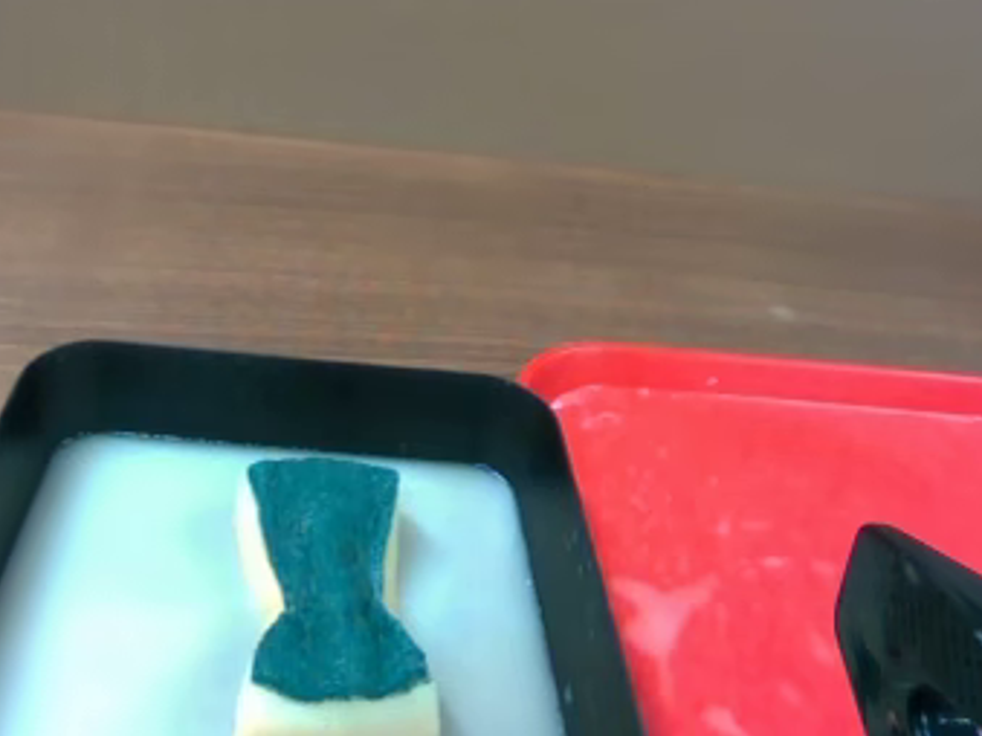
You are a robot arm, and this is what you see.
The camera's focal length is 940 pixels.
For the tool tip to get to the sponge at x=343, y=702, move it 1 centimeter to the left, 14 centimeters down and 9 centimeters forward.
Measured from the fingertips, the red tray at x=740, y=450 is 33 centimeters away.
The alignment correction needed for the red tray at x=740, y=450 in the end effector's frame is 15 centimeters right and 17 centimeters down.
